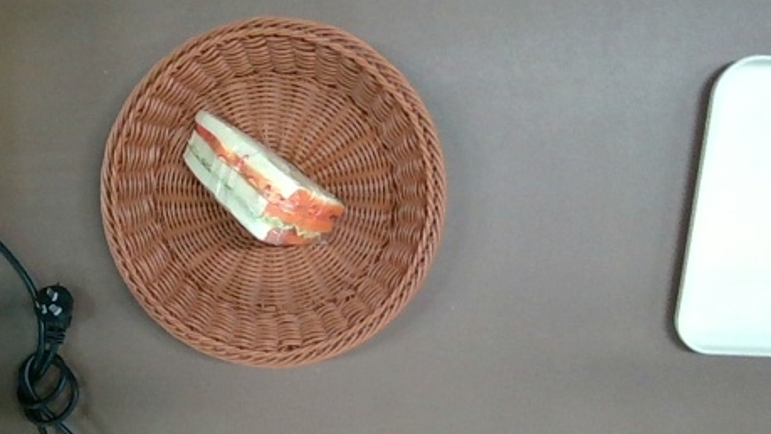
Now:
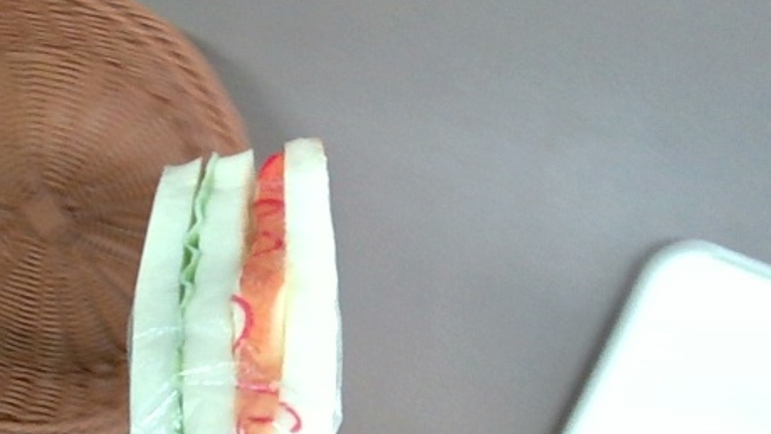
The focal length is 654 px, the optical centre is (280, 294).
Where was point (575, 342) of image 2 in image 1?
[675, 161]
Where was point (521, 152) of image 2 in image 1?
[593, 39]
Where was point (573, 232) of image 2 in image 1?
[649, 83]
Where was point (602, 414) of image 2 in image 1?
[712, 206]
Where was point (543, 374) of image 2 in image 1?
[659, 192]
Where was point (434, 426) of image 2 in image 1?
[591, 258]
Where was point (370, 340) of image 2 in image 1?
[525, 211]
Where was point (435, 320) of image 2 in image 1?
[568, 180]
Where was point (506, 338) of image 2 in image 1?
[624, 176]
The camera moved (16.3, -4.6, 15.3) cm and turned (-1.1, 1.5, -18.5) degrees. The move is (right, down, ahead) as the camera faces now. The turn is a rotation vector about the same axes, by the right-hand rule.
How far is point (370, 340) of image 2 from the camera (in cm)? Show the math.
In image 1: (525, 211)
Lens distortion: small
Without the rotation = (525, 211) rotated by (1.1, -1.5, 18.5) degrees = (522, 278)
Disparity in x = 522 − 370 = 152 px
Pixels from centre = 522 − 280 = 242 px
Depth = (focal length × move right − pixels from centre × move ahead) / disparity = (654 × 16.3 − 242 × 15.3) / 152 = (10660.2 − 3702.6) / 152 = 6957.6 / 152 = 45.8 cm
